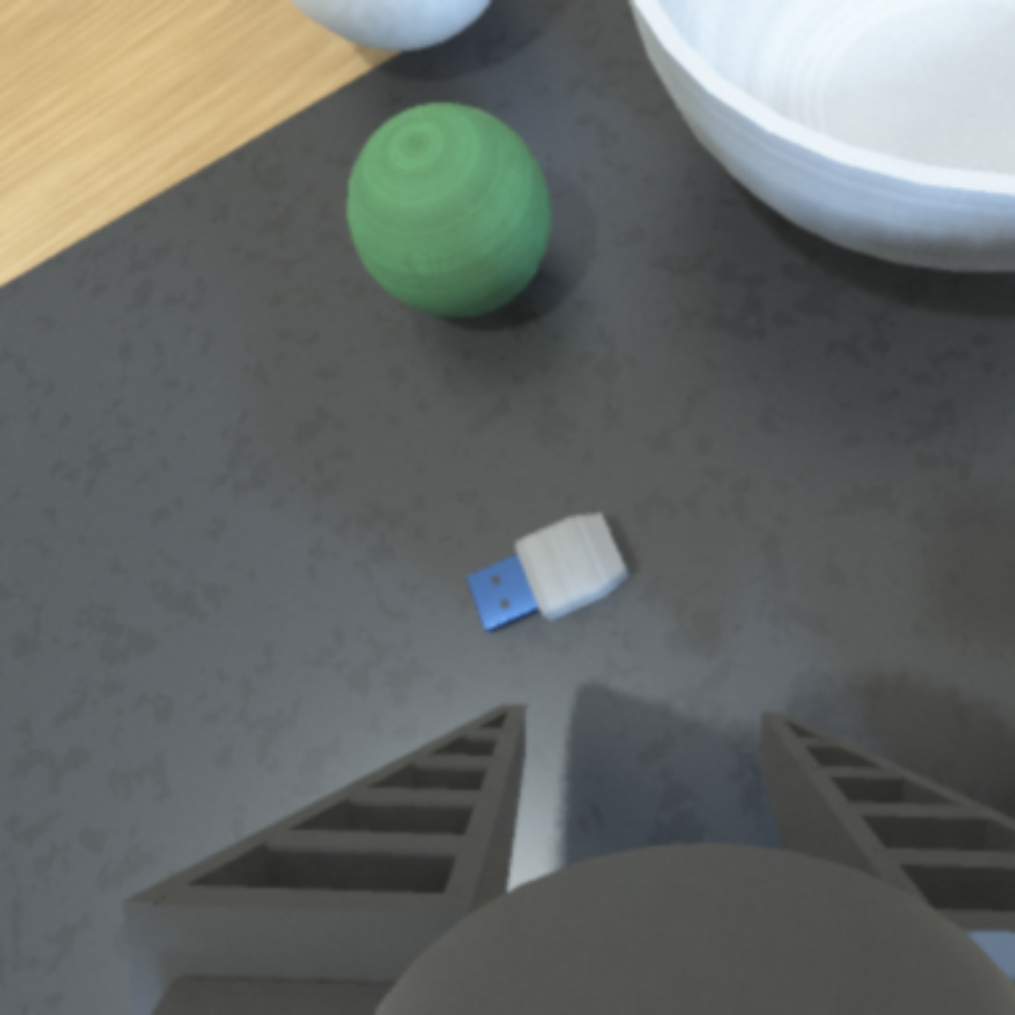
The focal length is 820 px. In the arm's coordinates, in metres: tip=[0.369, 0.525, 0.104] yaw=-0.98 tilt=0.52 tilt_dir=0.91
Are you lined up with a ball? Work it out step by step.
Ball: pixel (450, 210)
Going straight down, the gripper lands at: (654, 737)
Error right in the picture ≈ -0.035 m
Error up in the picture ≈ 0.095 m
Picture right, in the arm's axes = (cos(yaw), sin(yaw)) = (cos(-0.98), sin(-0.98)) = (0.557, -0.830)
Picture up, in the arm's axes = (-sin(yaw), cos(yaw)) = (0.830, 0.557)
Move = error right × picture right + error up × picture up = -0.035 × (0.557, -0.830) + 0.095 × (0.830, 0.557) = (0.059, 0.082) m
Goal = tip + move = (0.369, 0.525) + (0.059, 0.082) = (0.428, 0.607) m
Length of the move = √(0.059² + 0.082²) = 0.101 m
Lined up (within 0.02 m)? 0.101 ≥ 0.02, so no
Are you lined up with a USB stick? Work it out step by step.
USB stick: pixel (551, 572)
Going straight down, the gripper lands at: (654, 737)
Error right in the picture ≈ -0.020 m
Error up in the picture ≈ 0.031 m
Picture right, in the arm's axes = (cos(yaw), sin(yaw)) = (cos(-0.98), sin(-0.98)) = (0.557, -0.830)
Picture up, in the arm's axes = (-sin(yaw), cos(yaw)) = (0.830, 0.557)
Move = error right × picture right + error up × picture up = -0.020 × (0.557, -0.830) + 0.031 × (0.830, 0.557) = (0.015, 0.034) m
Goal = tip + move = (0.369, 0.525) + (0.015, 0.034) = (0.384, 0.559) m
Length of the move = √(0.015² + 0.034²) = 0.037 m
Lined up (within 0.02 m)? 0.037 ≥ 0.02, so no
